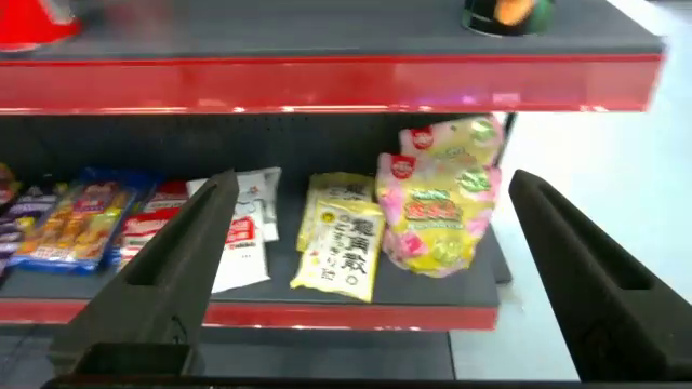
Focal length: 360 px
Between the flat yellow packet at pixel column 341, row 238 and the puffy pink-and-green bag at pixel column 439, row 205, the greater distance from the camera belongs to the flat yellow packet.
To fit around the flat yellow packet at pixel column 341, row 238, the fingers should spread 5 inches.
